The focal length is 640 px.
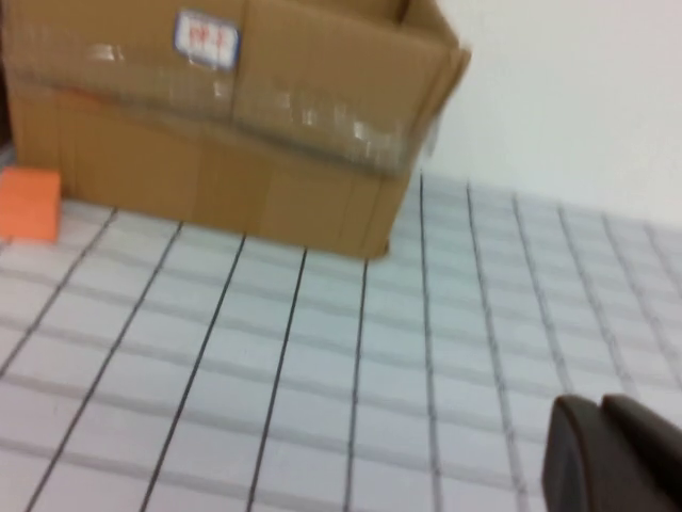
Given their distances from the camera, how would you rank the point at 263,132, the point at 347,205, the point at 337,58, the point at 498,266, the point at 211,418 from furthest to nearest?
1. the point at 498,266
2. the point at 347,205
3. the point at 263,132
4. the point at 337,58
5. the point at 211,418

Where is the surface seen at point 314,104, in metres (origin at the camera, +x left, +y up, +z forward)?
(0.015, 0.104, 0.404)

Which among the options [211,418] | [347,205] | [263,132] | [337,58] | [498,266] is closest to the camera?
[211,418]

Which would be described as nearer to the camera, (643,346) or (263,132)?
(263,132)

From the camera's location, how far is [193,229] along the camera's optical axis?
1.576 feet

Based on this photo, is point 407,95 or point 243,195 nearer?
point 407,95

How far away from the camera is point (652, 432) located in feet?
0.325

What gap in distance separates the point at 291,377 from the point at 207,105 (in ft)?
0.586

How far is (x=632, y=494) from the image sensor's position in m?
0.083

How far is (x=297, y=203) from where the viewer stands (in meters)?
0.461

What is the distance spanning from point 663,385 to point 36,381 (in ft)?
1.321

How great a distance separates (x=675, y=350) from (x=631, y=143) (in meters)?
0.214

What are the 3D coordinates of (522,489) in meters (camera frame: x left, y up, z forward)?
(-0.100, -0.120, 0.356)

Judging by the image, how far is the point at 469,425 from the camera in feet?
1.264

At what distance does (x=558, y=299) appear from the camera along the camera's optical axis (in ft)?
1.688

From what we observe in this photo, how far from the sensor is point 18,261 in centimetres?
41.2

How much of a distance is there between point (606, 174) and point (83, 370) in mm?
505

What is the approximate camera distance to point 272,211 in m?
0.467

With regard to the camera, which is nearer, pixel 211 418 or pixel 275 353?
pixel 211 418

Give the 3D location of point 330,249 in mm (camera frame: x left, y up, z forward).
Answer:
(6, 16, 489)

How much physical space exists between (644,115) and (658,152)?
0.042m

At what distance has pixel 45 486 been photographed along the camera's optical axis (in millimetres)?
296

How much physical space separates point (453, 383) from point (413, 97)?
18.0cm
